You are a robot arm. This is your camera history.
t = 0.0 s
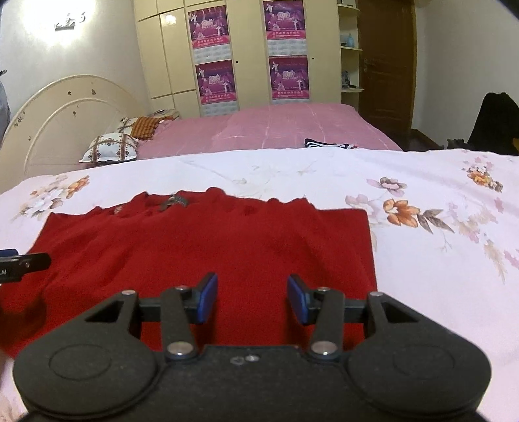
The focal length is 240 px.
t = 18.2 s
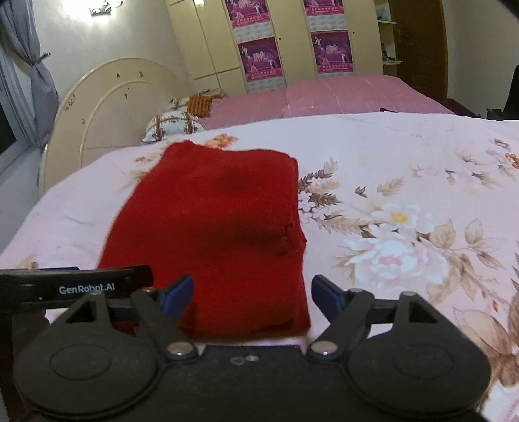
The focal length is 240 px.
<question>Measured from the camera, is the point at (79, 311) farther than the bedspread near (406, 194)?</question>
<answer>no</answer>
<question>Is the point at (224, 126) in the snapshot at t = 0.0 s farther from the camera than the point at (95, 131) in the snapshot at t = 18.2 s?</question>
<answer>yes</answer>
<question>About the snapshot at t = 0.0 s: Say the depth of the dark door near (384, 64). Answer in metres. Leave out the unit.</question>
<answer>2.31</answer>
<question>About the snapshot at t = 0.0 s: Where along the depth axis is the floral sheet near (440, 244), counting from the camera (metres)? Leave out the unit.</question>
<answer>0.22</answer>
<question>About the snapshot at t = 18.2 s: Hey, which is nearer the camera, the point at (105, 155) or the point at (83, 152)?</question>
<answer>point at (105, 155)</answer>
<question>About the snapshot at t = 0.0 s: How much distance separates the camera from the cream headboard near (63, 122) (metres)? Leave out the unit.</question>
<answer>1.13</answer>
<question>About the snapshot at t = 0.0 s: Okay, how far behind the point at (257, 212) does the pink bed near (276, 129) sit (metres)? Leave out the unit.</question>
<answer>1.00</answer>
